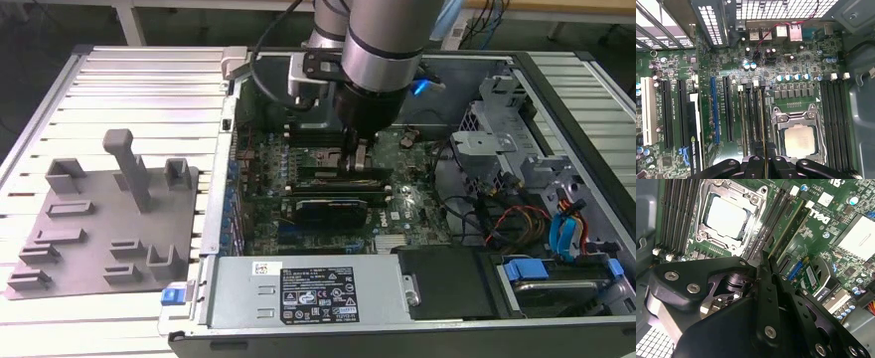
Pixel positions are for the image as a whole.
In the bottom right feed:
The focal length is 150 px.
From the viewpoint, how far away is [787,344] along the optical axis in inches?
2.76

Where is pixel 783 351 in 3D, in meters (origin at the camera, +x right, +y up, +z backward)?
(0.013, -0.038, -0.066)

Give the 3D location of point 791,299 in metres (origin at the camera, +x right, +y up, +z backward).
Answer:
(0.024, -0.021, -0.099)

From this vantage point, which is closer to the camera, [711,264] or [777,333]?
[777,333]

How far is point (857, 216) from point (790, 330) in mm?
158

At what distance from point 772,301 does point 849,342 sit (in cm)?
5.2

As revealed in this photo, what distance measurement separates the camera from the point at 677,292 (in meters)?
0.067

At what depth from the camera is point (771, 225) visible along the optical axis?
185 mm

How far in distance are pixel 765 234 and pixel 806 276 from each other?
74 millimetres

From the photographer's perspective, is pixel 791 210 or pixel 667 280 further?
pixel 791 210

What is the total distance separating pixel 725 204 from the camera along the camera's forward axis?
0.572ft

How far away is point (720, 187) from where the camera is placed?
0.544ft

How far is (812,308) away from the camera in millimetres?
110

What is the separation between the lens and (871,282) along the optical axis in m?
0.208

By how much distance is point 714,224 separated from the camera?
0.189m

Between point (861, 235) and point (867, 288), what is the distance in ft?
0.285

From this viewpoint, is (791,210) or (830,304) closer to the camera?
(791,210)
